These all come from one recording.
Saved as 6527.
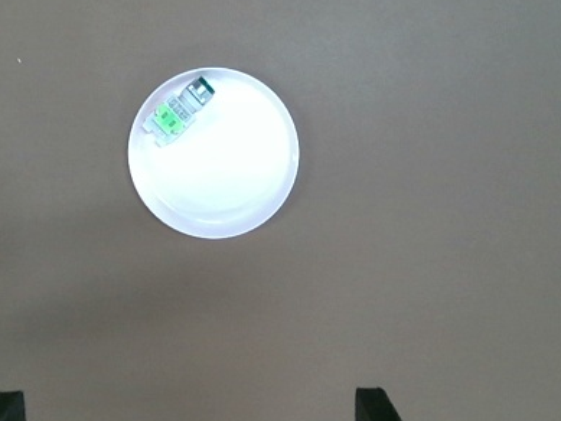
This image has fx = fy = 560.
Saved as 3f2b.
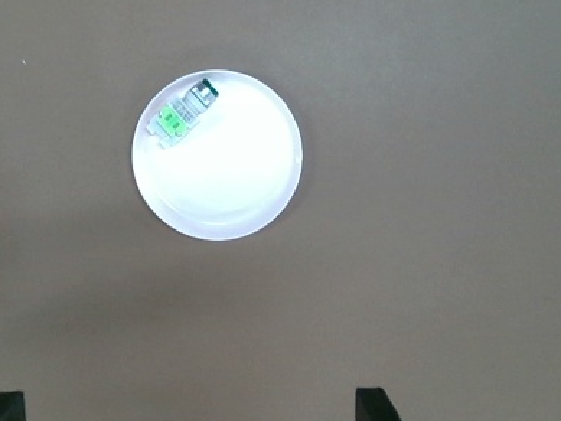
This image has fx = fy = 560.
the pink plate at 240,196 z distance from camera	62.0cm.
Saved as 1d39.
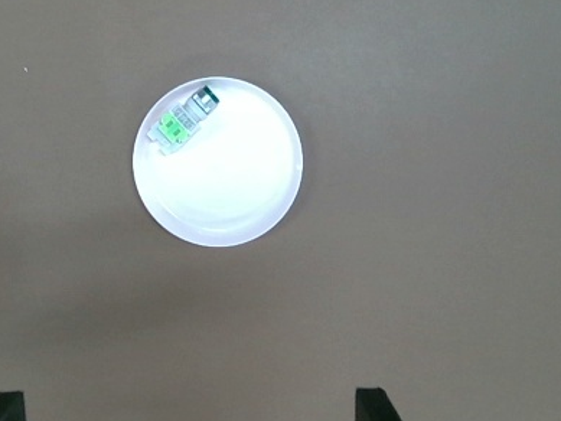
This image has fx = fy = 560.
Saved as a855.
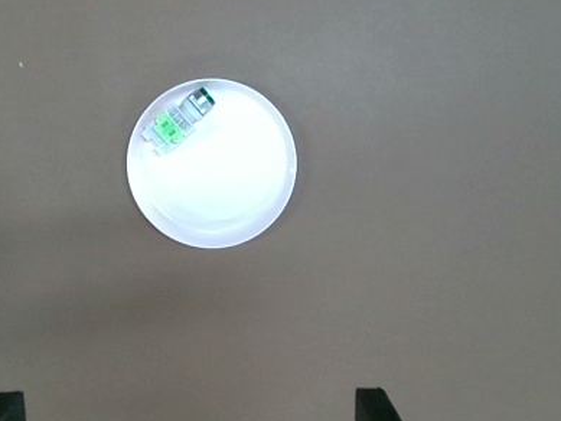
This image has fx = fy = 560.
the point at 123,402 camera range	64.9cm.
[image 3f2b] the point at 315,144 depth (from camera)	62.0cm.
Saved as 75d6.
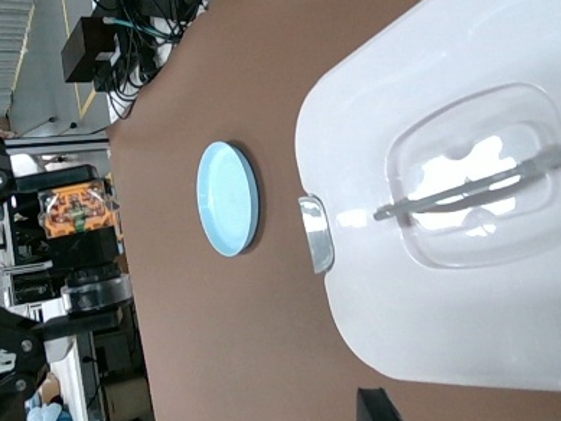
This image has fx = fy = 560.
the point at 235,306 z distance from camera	94.4cm.
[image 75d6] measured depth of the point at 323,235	46.4cm.
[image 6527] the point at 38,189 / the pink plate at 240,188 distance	22.9cm.
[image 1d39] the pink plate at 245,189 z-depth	62.0cm.
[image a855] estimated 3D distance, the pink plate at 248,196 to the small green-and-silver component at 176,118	11.7cm.
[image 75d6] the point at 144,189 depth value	126.2cm.
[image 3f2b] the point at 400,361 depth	66.5cm.
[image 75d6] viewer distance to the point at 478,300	34.7cm.
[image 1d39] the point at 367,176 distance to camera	63.1cm.
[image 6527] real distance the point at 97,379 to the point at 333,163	37.4cm.
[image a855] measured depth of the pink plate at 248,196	62.2cm.
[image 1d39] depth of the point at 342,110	61.9cm.
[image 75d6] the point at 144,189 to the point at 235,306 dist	44.8cm.
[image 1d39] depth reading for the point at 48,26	58.6cm.
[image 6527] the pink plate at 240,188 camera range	61.8cm.
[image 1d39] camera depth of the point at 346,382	66.4cm.
